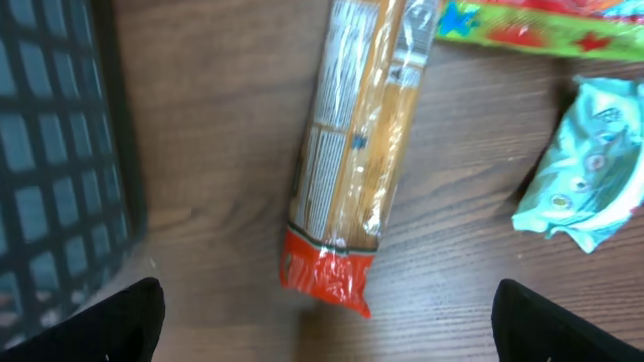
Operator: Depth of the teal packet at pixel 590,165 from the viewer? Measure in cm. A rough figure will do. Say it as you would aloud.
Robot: Twenty-three centimetres.
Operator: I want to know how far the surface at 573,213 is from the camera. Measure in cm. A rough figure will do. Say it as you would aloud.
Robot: Twenty-three centimetres.
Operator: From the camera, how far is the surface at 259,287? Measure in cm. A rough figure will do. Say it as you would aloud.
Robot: Thirty centimetres.
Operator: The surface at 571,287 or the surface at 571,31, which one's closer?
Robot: The surface at 571,31.
